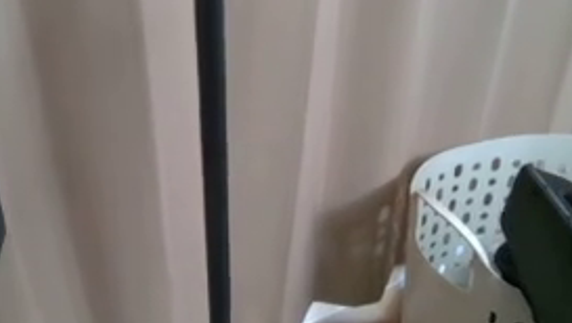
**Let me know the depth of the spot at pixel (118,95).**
73.8 cm.

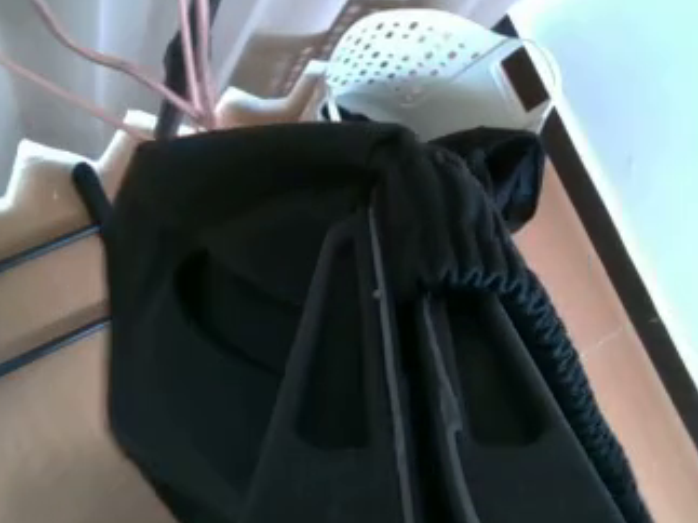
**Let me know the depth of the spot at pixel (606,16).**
143.6 cm.

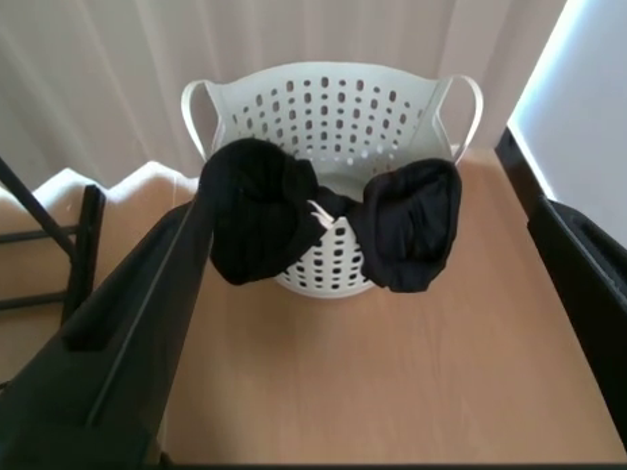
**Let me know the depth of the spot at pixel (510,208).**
103.7 cm.

